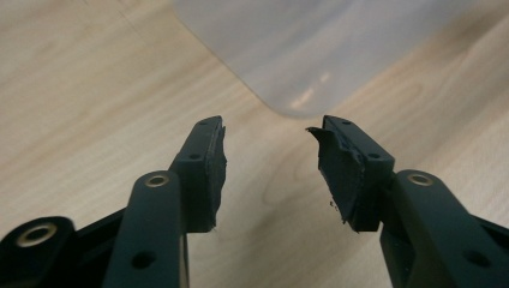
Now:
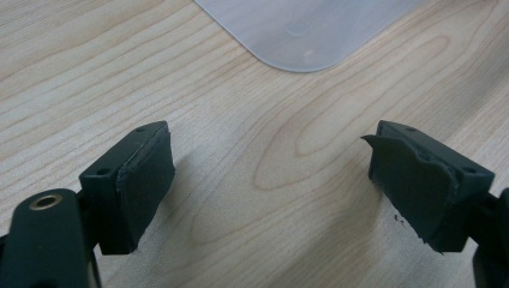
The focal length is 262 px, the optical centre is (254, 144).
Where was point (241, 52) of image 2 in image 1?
[257, 103]
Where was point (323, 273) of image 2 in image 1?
[309, 263]
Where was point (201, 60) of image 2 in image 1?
[228, 109]
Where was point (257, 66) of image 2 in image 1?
[268, 114]
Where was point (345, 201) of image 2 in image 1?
[328, 213]
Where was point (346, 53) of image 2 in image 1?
[336, 101]
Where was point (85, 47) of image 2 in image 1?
[149, 101]
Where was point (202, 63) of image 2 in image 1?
[229, 111]
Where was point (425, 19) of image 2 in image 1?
[403, 71]
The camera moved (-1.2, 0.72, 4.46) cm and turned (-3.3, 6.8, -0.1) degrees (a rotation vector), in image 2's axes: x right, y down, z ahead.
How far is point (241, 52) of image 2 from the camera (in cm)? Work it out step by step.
Match in image 1: (257, 103)
Lens distortion: small
With the camera's turn undone = (257, 103) rotated by (3.3, -6.8, 0.1) degrees = (226, 87)
Parallax in y = 87 - 52 = 35 px
Pixels from centre = 87 - 144 = -57 px
Depth = (focal length × move down - pixels from centre × move ahead) / parallax = (262 × 0.72 - (-57) × 4.46) / 35 = (188.64 - (-254.22)) / 35 = 442.86 / 35 = 12.7 cm
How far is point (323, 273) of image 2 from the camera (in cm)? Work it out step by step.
Match in image 1: (309, 263)
Lens distortion: small
With the camera's turn undone = (309, 263) rotated by (3.3, -6.8, 0.1) degrees = (276, 243)
Parallax in x = 276 - 323 = -47 px
Pixels from centre = 276 - 254 = 22 px
Depth = (focal length × move right - pixels from centre × move ahead) / parallax = (262 × (-1.2) - 22 × 4.46) / (-47) = (-314.4 - 98.12) / (-47) = -412.52 / (-47) = 8.8 cm
